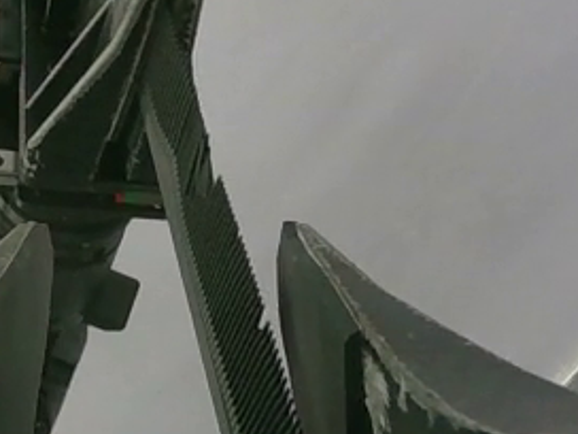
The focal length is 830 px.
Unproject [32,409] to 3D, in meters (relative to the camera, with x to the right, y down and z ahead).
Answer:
(-0.039, 0.030, 0.128)

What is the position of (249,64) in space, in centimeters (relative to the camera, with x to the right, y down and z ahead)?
(-3.3, -12.9, 70.0)

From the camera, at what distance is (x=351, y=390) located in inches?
3.69

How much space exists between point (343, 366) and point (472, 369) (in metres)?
0.016

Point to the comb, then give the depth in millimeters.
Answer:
(224, 339), 142 millimeters

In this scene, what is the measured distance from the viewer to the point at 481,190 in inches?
30.11

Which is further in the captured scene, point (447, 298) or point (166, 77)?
point (447, 298)

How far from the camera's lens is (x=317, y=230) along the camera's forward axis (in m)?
0.758

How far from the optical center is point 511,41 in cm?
72.3

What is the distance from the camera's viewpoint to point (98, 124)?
0.721ft

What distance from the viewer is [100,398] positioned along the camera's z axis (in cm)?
78.5

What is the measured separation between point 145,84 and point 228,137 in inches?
20.27

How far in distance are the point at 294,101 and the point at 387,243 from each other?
6.20 inches

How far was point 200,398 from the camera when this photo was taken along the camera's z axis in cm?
79.8

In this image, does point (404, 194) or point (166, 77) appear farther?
point (404, 194)

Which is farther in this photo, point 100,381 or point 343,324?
point 100,381

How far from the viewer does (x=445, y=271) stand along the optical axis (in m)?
0.787
